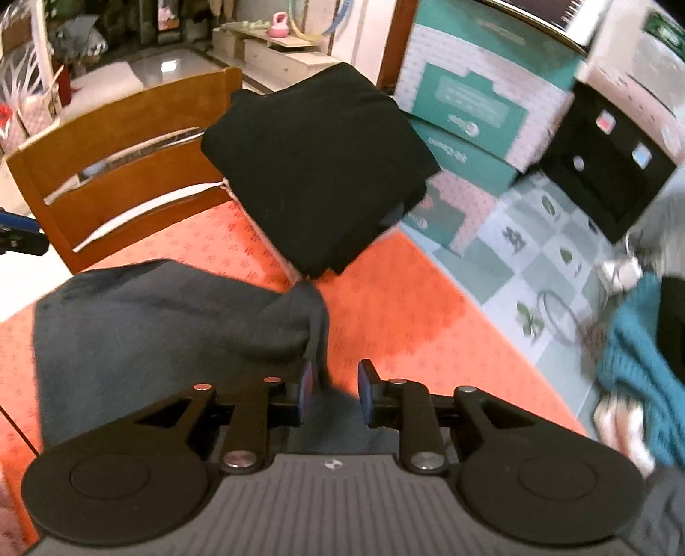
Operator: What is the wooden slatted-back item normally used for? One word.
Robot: Sitting
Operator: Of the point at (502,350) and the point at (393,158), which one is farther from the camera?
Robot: The point at (502,350)
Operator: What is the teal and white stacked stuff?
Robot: Cardboard boxes
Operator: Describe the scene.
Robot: A black two-fingered gripper hovers over a table with a bright orange covering, where a dark grey cloth lies spread out near a stack of folded black cloth. A wooden chair stands at the far side of the table. Teal and white boxes and a blue knitted item are off to the right.
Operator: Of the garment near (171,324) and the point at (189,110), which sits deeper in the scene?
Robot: The point at (189,110)
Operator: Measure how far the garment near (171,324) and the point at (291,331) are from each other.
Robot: Around 12.6 centimetres
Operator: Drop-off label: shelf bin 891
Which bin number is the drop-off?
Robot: Bin 891
